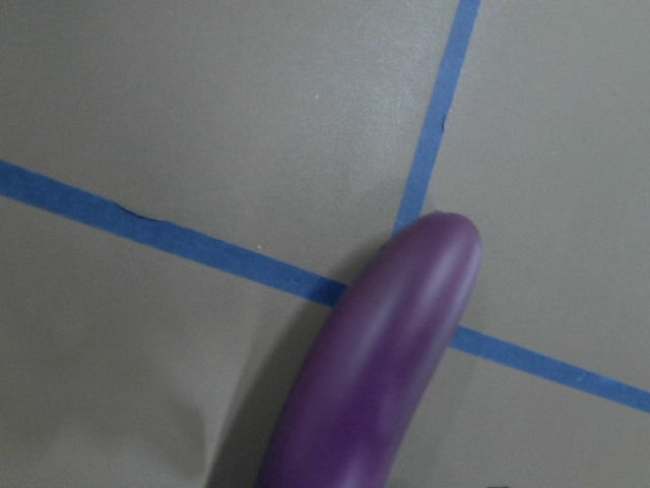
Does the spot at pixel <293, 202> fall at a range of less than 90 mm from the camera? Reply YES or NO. NO
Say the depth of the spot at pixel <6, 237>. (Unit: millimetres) 145 mm
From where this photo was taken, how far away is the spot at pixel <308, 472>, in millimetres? 138 mm
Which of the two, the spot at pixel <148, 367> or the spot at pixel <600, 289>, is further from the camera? The spot at pixel <600, 289>
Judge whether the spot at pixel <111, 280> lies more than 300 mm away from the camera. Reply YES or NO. NO
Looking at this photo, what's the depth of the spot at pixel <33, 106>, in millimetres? 147 mm
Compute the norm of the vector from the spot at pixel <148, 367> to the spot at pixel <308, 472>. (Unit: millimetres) 63 mm
